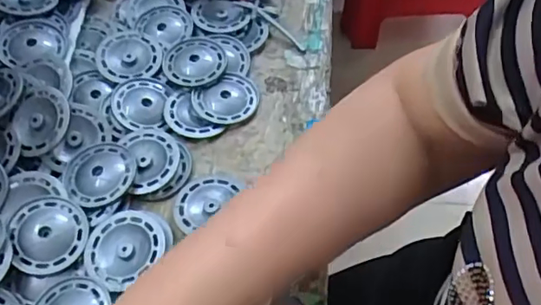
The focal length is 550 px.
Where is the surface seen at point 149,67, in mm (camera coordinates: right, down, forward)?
(-108, -76, 491)

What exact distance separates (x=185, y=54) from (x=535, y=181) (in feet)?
1.12

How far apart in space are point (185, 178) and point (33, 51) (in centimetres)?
17.7

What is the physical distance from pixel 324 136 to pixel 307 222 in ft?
0.17

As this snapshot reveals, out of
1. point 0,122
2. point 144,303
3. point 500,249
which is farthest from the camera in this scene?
point 0,122

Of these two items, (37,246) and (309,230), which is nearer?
(309,230)

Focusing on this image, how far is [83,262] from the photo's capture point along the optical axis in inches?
15.27

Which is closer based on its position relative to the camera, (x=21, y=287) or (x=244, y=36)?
(x=21, y=287)

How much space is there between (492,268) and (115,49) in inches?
14.69

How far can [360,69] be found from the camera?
1461 millimetres

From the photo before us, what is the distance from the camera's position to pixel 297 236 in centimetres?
29.6

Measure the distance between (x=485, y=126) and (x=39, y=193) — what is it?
31.5 cm

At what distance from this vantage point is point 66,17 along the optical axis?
51.8cm

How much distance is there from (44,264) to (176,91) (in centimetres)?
17.9

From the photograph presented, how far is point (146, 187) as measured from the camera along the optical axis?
42.3cm

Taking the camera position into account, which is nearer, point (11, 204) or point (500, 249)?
point (500, 249)

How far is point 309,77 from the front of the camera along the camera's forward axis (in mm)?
495

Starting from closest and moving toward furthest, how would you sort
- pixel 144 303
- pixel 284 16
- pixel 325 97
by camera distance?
pixel 144 303 < pixel 325 97 < pixel 284 16

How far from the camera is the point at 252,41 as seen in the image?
1.686 ft

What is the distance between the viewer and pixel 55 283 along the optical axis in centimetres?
38.3

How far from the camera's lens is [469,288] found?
255 millimetres

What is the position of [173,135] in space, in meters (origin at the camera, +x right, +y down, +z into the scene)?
(-0.080, -0.014, 0.453)

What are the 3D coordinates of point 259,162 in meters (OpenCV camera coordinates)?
(-0.009, 0.008, 0.444)
